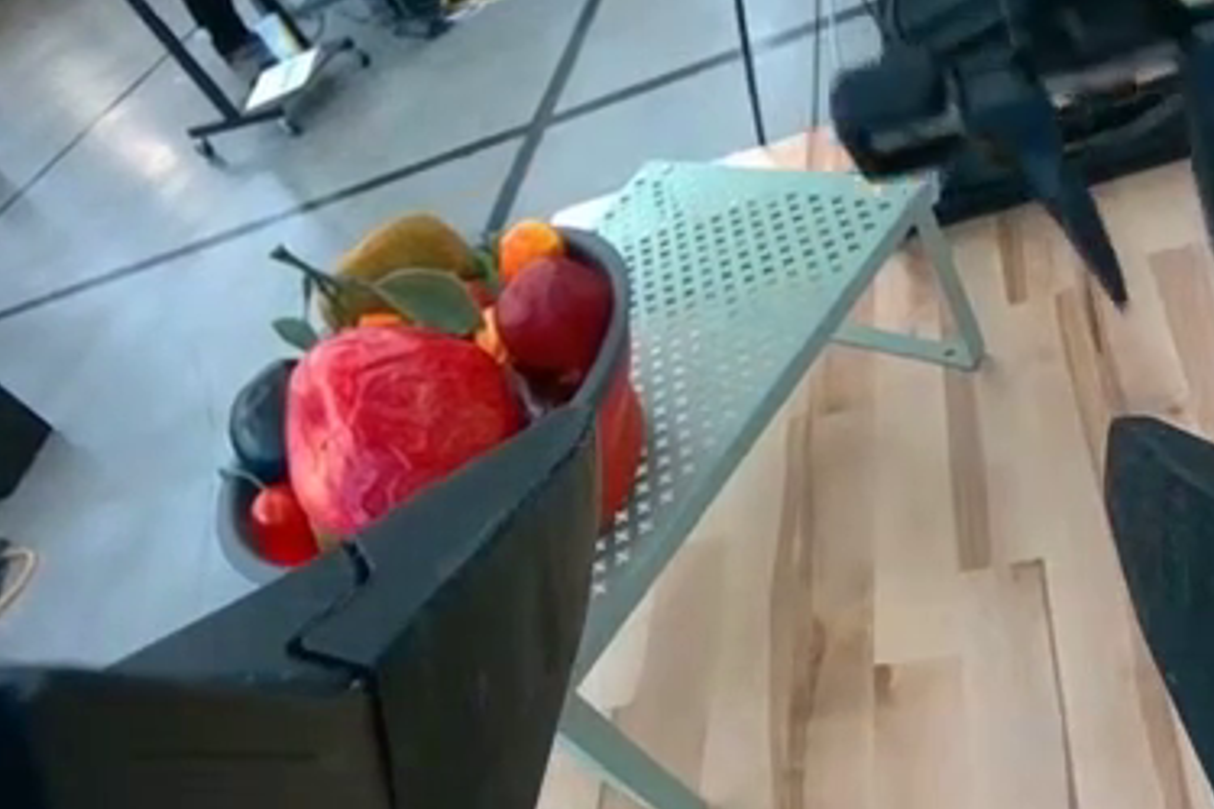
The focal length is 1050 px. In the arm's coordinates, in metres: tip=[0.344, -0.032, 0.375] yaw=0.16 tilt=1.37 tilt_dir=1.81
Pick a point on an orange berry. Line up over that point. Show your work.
Orange berry: at (532, 244)
Spot straight below the gripper: below the image
Error right in the image ≈ -0.166 m
Error up in the image ≈ 0.325 m
Image right, in the arm's axes = (cos(yaw), sin(yaw)) = (cos(0.16), sin(0.16)) = (0.987, 0.159)
Image up, in the arm's axes = (-sin(yaw), cos(yaw)) = (-0.159, 0.987)
Move = error right × image right + error up × image up = -0.166 × (0.987, 0.159) + 0.325 × (-0.159, 0.987) = (-0.216, 0.294) m
Goal = tip + move = (0.344, -0.032) + (-0.216, 0.294) = (0.128, 0.262) m
Length of the move = √((-0.216)² + 0.294²) = 0.365 m
Lined up before moving (within 0.02 m)? 0.365 ≥ 0.02, so no
